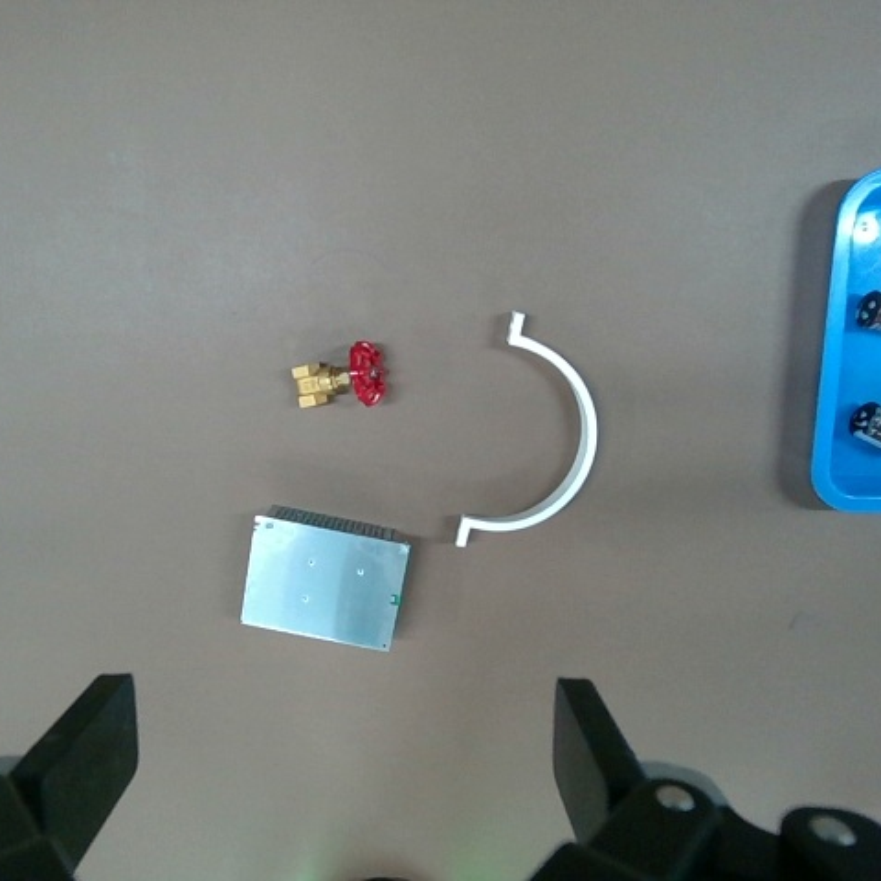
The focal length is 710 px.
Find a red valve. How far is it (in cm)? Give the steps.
Location: (366, 368)
Edges: (368, 342), (368, 406)
Size in the image = 406 − 342 = 64 px
Physical size ≈ 5.1 cm
Distance = focal length × physical size / size in the image = 710 × 5.1 / 64 = 56.6 cm
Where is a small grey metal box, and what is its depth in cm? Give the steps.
Location: (323, 579)
Edges: (250, 562), (400, 592)
Size in the image = √((400 − 250)² + (592 − 562)²) = 153 px
Physical size ≈ 12.8 cm
Distance = focal length × physical size / size in the image = 710 × 12.8 / 153 = 59.4 cm
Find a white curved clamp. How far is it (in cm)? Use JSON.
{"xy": [540, 512], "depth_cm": 59.0}
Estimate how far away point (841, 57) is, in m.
0.533
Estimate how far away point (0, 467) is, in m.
0.631
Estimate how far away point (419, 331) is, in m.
0.590
